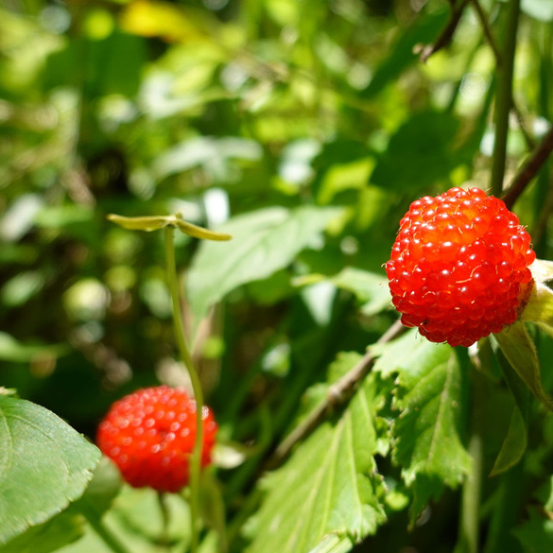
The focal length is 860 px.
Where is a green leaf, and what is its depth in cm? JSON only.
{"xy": [252, 250], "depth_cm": 12.1}
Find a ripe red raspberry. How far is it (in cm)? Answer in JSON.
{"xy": [459, 267], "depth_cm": 8.6}
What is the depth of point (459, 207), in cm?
8.9
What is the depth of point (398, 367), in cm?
9.8
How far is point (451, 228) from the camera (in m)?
0.088
